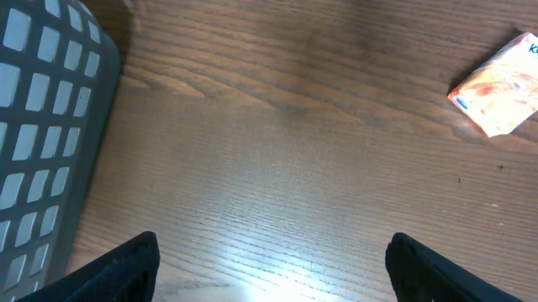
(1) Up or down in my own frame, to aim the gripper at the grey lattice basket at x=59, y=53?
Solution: Up.
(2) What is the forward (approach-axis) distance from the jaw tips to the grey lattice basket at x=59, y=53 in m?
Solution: Approx. 0.14 meters.
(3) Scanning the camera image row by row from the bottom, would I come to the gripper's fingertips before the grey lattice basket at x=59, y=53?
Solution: Yes.
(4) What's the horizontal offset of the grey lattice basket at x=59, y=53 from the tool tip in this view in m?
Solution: 0.16 meters left.
